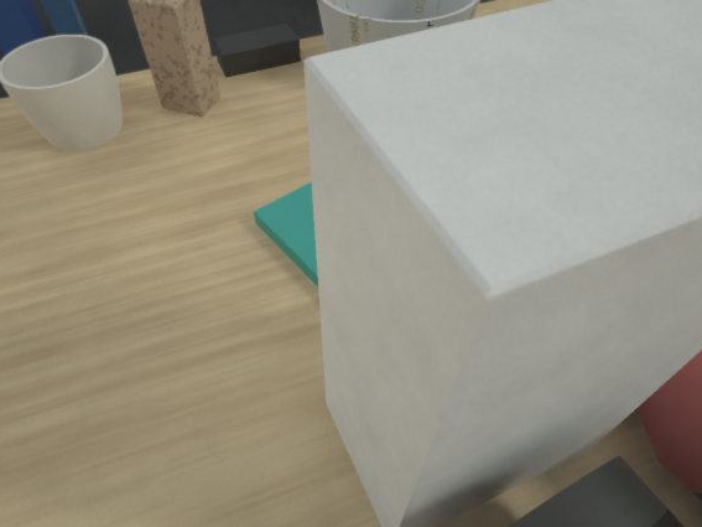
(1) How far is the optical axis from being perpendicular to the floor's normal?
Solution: 49°.
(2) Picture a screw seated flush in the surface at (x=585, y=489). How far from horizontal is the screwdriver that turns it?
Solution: 79°.
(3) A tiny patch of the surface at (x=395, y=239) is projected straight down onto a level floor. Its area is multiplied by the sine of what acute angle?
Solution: 0°.
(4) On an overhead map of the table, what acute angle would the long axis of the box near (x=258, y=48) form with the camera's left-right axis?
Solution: 22°.
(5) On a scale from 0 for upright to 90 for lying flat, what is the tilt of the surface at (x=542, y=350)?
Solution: 0°.
